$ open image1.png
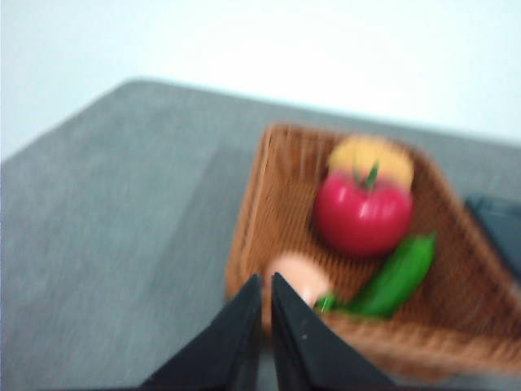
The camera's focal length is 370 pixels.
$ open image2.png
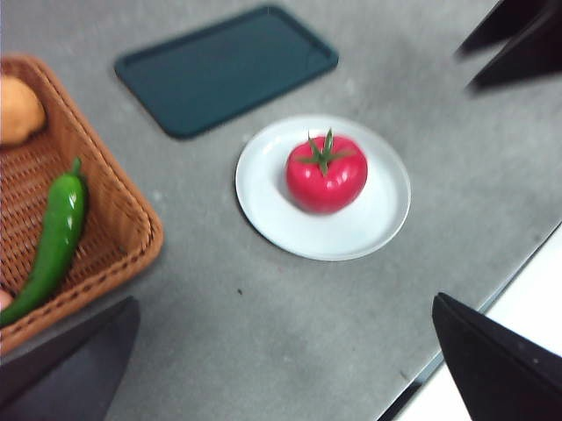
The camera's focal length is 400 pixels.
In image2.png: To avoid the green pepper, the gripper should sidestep right.
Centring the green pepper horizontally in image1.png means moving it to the left.
